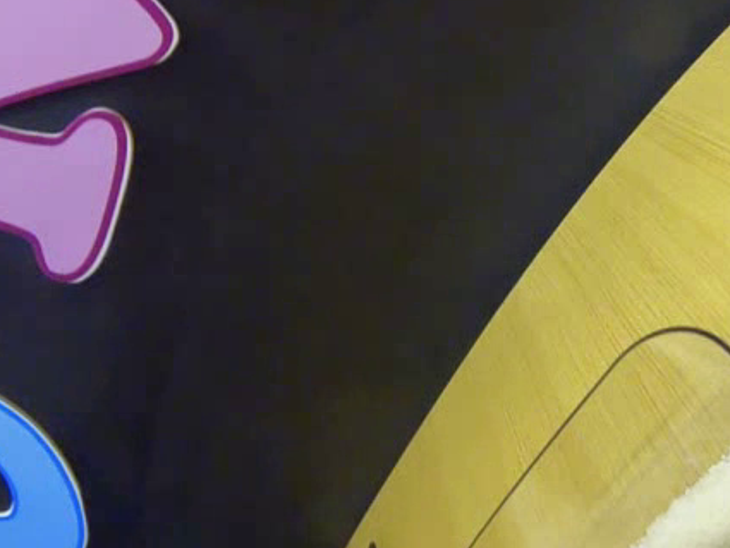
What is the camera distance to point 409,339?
1.586 feet

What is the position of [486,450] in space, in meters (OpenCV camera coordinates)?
(0.096, 0.167, 0.434)

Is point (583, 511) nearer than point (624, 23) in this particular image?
Yes

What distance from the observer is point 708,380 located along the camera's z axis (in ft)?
0.83

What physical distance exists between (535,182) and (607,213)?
0.07 meters

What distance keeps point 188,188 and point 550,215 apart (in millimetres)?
290

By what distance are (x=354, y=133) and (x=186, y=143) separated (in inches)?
4.42

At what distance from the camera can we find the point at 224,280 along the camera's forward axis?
1.276ft

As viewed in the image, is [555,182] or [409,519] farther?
[409,519]

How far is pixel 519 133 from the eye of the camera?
39.2cm

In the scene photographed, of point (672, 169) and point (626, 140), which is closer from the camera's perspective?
point (672, 169)

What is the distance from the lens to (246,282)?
396 millimetres

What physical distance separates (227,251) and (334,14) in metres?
0.18

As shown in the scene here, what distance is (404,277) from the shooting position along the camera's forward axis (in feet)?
1.45

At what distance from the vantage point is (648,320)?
12.60 inches

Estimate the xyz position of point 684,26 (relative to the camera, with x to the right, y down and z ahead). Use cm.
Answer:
(22.4, -24.1, 35.6)

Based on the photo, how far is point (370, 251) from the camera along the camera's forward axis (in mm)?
418
